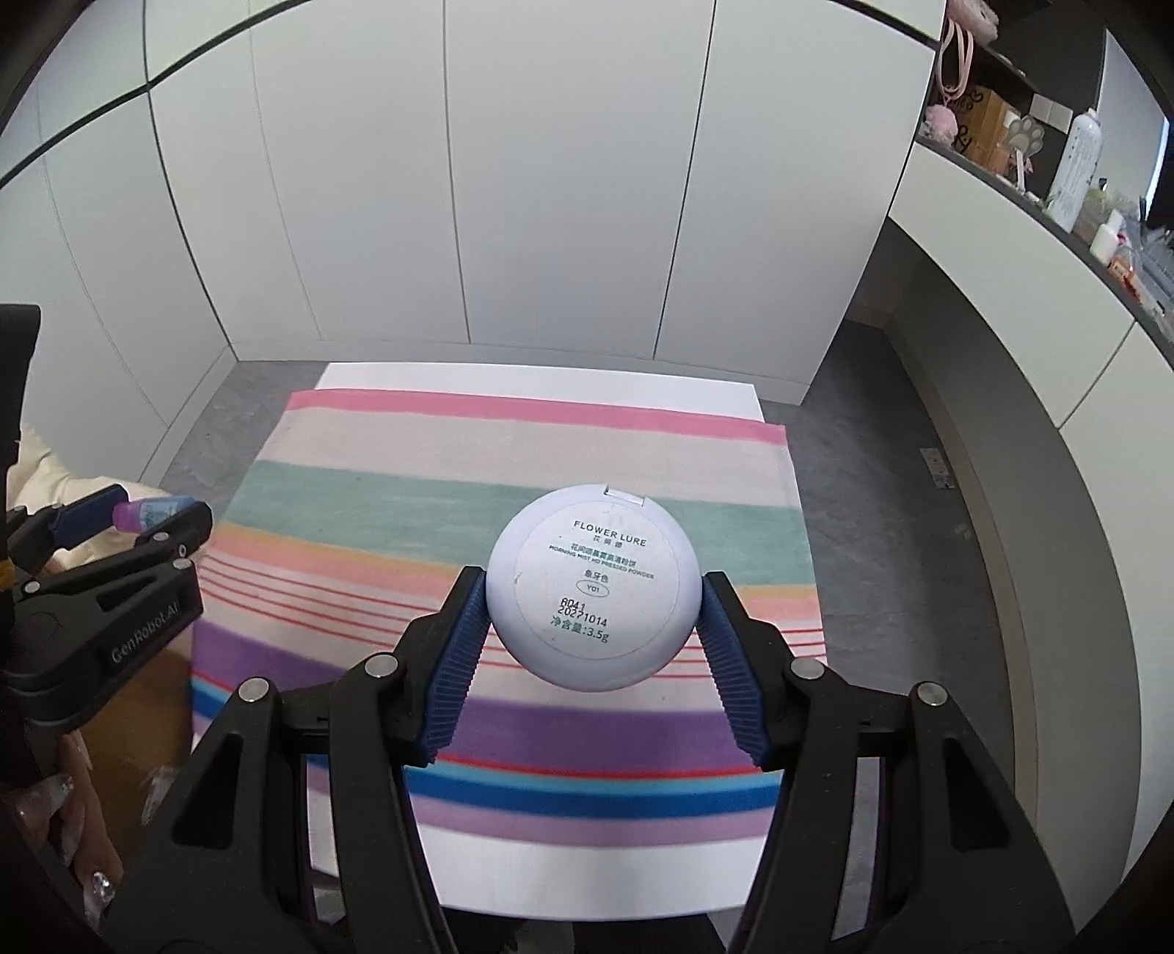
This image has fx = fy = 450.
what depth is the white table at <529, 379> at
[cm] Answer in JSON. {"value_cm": 50.9}
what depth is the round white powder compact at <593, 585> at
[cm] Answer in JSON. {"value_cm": 10.6}
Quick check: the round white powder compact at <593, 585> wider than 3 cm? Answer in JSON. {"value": true}
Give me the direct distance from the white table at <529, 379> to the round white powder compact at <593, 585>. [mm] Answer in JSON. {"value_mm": 428}
